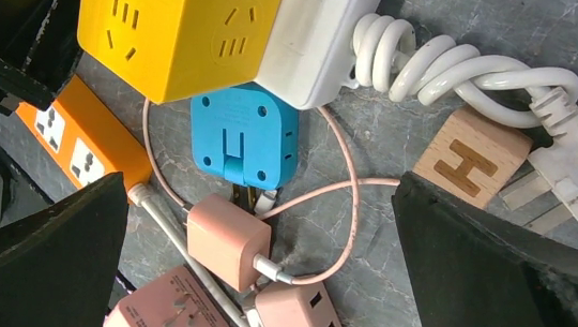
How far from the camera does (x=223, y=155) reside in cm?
26.4

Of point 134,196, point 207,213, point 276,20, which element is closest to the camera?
point 276,20

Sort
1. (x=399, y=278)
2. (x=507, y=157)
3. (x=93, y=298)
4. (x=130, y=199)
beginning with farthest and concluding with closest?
(x=130, y=199) → (x=399, y=278) → (x=507, y=157) → (x=93, y=298)

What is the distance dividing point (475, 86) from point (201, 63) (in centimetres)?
10.4

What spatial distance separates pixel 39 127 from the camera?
34.3 centimetres

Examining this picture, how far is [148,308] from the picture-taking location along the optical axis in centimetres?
30.1

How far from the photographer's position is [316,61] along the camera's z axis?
7.90 inches

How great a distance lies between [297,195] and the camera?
0.264 m

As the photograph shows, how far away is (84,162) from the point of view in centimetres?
32.0

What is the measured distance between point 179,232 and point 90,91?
127 mm

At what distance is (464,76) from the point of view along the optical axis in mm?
168

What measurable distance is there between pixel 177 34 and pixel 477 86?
0.110 meters

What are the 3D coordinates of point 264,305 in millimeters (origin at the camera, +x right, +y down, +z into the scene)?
(-14, 78, 262)

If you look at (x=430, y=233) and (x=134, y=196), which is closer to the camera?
(x=430, y=233)

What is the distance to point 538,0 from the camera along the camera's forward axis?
175mm

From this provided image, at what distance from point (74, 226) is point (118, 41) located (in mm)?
97

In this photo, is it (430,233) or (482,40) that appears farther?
(482,40)

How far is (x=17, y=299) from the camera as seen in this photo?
8.2cm

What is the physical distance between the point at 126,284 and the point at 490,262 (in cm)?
35.6

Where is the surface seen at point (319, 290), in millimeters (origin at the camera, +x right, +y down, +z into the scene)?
(16, 69, 262)

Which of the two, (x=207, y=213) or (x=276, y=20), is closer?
(x=276, y=20)

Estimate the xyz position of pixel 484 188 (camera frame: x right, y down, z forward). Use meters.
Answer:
(0.073, 0.009, 0.177)

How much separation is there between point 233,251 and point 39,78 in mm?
131
